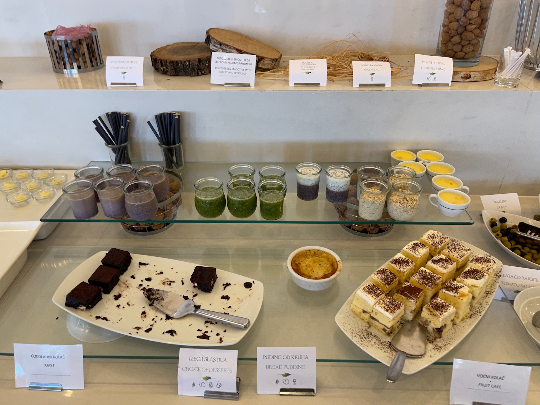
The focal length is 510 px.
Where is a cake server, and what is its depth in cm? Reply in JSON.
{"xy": [188, 307], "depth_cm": 105.3}
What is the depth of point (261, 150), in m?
1.32
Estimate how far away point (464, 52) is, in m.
1.22
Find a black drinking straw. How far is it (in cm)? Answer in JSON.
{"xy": [168, 138], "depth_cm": 125.7}
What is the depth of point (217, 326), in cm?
102.7
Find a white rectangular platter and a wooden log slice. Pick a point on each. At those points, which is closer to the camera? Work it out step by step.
White rectangular platter: at (156, 320), depth: about 104.6 cm
Wooden log slice: at (242, 47), depth: about 124.7 cm
Comparison: 104.6 < 124.7
Closer: white rectangular platter
